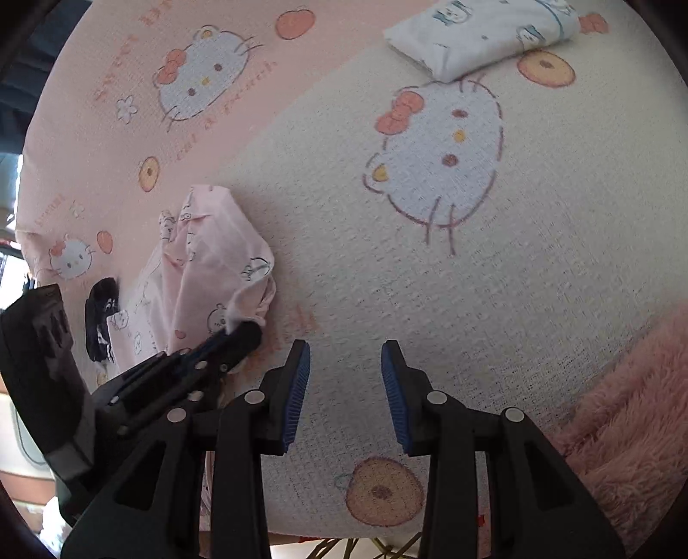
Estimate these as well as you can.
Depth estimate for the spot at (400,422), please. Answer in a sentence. I'd say 7.5 centimeters.
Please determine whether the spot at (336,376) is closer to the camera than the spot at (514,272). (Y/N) N
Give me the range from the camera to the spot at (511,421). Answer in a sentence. The camera is 6.1 centimeters from the spot at (511,421).
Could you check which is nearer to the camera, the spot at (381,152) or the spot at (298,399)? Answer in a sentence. The spot at (298,399) is closest.
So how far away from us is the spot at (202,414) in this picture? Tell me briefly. 7.1 centimeters from the camera.
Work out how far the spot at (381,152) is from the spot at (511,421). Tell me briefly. About 16.9 centimeters, straight-line.
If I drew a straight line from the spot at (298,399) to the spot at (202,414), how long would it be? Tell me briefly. 3.5 centimeters
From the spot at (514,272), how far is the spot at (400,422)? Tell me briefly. Looks like 9.2 centimeters.
